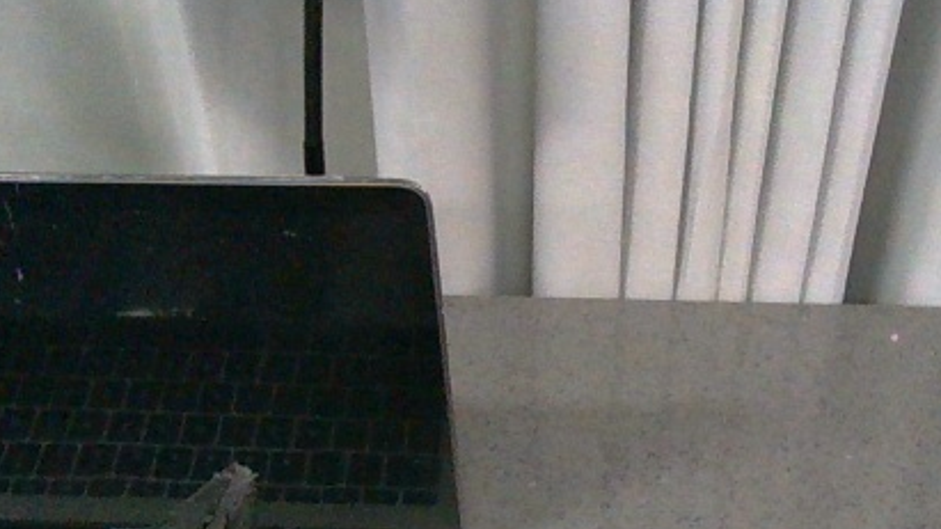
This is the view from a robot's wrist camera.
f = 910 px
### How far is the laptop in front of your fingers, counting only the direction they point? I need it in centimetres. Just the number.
21.9

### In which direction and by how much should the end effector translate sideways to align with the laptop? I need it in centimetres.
left: 20.3

